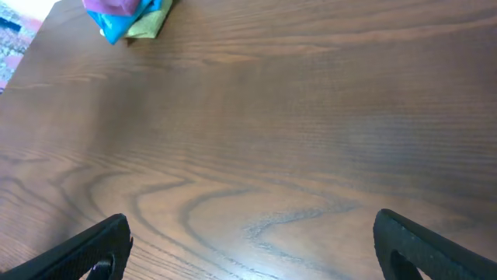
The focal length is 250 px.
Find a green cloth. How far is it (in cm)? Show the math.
Position in the image: (145, 27)
Opposite edges: (145, 15), (157, 30)
Span in the image = sqrt((157 - 145)^2 + (30 - 15)^2) = 19 px
Physical span ≈ 3.7 cm
Distance = focal length * physical span / span in the image = 250 * 3.7 / 19 = 48.7 cm
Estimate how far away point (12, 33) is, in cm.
98.7
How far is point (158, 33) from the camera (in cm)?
48.6
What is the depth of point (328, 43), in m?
0.31
